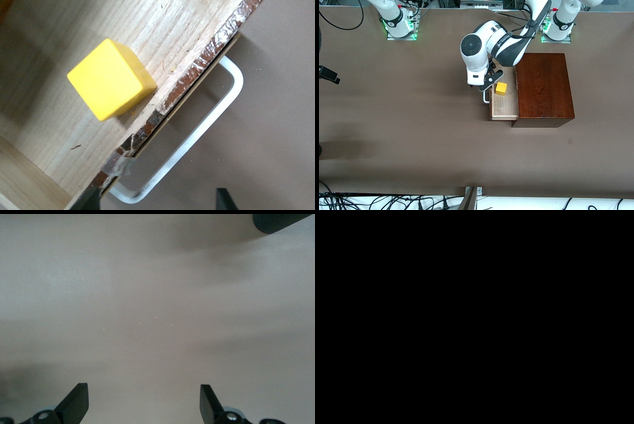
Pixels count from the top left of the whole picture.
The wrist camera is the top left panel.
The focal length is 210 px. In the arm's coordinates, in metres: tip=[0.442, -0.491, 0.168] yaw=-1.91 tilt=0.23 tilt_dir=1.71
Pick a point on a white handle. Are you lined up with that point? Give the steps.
White handle: at (206, 124)
Where the gripper would land: (167, 175)
Gap right in the image ≈ 0.036 m
Gap up in the image ≈ 0.049 m
Image right, in the arm's axes = (cos(yaw), sin(yaw)) = (cos(-1.91), sin(-1.91)) = (-0.333, -0.943)
Image up, in the arm's axes = (-sin(yaw), cos(yaw)) = (0.943, -0.333)
Move = gap right × image right + gap up × image up = 0.036 × (-0.333, -0.943) + 0.049 × (0.943, -0.333) = (0.034, -0.050) m
Target = tip + move = (0.442, -0.491) + (0.034, -0.050) = (0.476, -0.541) m
Distance to move = √(0.034² + (-0.050)²) = 0.060 m
Lined up (within 0.02 m)? 0.060 ≥ 0.02, so no
